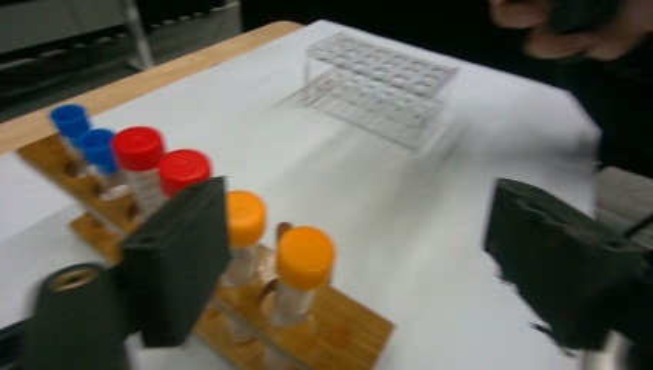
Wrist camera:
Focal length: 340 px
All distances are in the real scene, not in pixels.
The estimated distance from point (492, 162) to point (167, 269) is 37 cm.
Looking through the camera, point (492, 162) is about 37 cm away.
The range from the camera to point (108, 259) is 24 cm.
